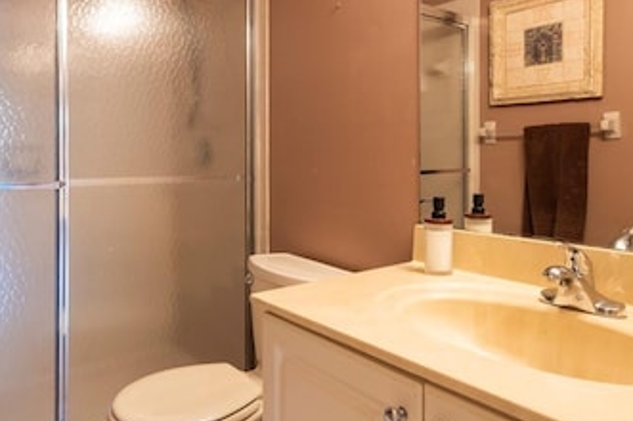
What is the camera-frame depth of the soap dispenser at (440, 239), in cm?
121.0
